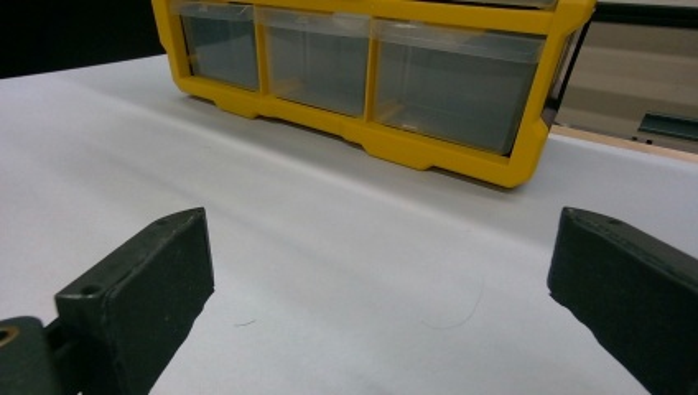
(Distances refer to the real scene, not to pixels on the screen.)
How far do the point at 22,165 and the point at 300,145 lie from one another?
213 millimetres

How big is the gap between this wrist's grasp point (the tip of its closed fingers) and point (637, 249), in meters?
0.064

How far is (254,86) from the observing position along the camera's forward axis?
36.3 centimetres

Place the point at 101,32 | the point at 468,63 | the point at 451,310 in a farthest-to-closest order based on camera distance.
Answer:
1. the point at 101,32
2. the point at 468,63
3. the point at 451,310

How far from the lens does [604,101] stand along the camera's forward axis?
1183 mm

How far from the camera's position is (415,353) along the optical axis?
0.148 metres

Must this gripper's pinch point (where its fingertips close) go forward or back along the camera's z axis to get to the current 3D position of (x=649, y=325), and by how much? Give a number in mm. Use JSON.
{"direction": "back", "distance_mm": 44}

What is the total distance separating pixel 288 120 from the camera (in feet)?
1.202

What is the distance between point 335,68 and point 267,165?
10.0 centimetres

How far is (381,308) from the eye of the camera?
6.57 inches

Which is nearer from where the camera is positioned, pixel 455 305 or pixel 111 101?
pixel 455 305

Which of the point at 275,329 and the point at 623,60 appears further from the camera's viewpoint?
the point at 623,60

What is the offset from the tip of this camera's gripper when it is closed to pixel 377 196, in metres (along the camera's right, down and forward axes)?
(0.012, -0.007, 0.138)

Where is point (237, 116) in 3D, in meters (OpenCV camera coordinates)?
(-0.116, -0.085, 0.375)

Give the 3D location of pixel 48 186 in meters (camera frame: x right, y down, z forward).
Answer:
(-0.209, -0.007, 0.248)

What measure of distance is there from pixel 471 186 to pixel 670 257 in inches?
7.98

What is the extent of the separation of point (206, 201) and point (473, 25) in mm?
205

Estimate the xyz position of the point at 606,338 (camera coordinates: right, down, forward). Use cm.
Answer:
(5.7, 3.1, 7.8)

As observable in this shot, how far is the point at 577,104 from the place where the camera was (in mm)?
1231

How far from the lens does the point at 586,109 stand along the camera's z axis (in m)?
1.224

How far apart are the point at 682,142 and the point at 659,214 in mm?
1263

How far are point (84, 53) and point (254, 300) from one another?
3.167 ft

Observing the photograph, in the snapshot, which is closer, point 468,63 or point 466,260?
point 466,260

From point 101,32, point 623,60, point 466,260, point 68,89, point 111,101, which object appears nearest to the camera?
point 466,260

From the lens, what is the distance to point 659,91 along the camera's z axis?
1.100 metres

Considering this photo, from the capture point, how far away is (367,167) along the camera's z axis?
0.287 metres

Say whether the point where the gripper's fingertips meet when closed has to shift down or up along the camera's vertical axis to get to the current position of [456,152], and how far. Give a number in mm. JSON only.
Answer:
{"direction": "up", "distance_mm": 39}
